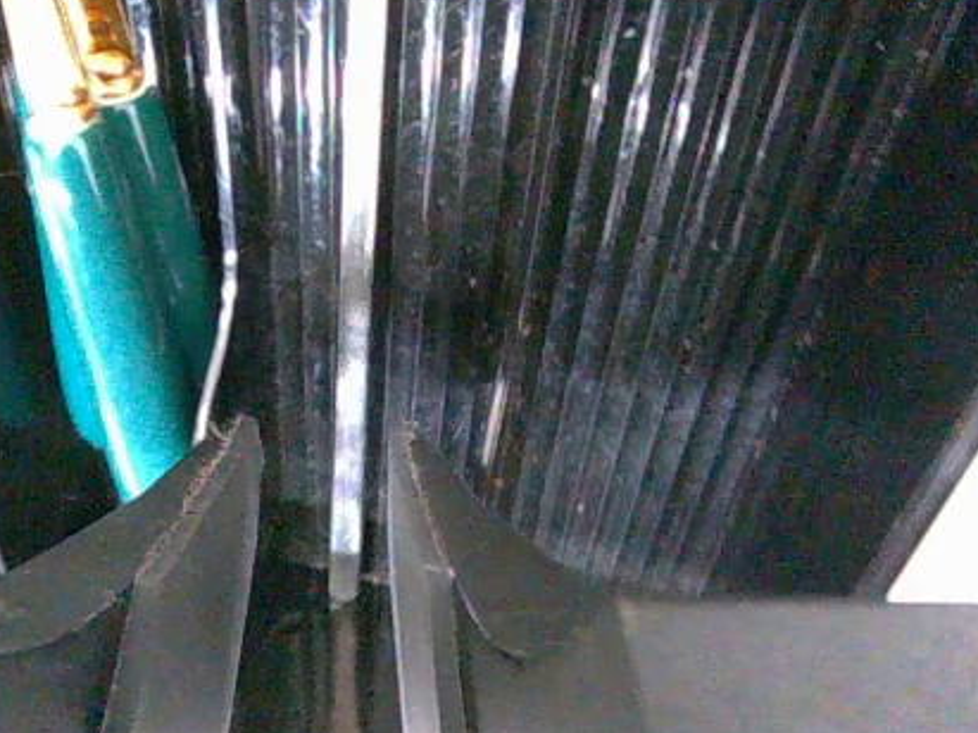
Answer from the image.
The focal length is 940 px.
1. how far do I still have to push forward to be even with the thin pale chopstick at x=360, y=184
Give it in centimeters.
2.0
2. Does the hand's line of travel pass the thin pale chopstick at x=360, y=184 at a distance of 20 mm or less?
nope
